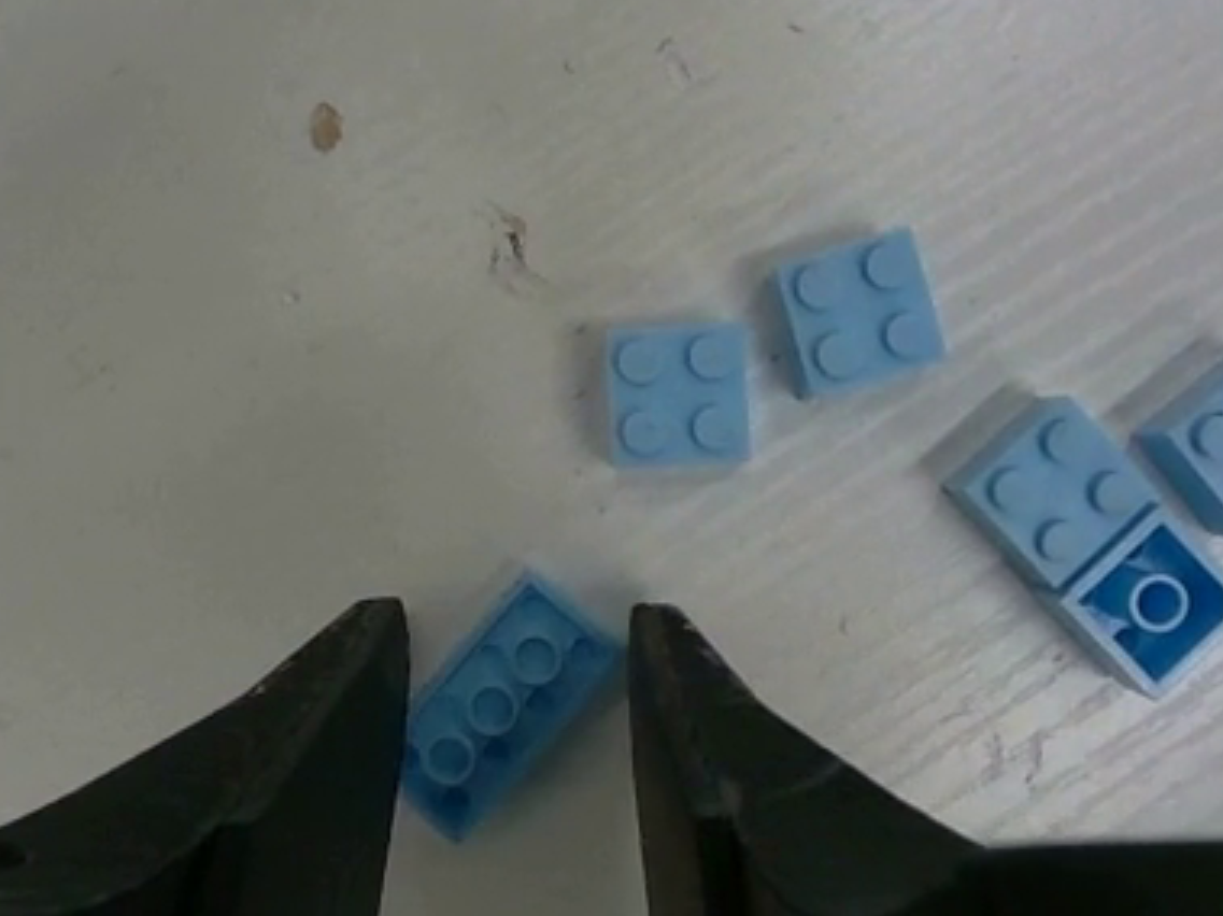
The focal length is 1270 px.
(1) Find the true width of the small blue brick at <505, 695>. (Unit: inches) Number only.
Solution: 0.6
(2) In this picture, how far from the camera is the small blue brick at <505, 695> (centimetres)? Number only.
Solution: 15.1
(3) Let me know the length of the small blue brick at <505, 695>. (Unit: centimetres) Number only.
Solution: 3.0
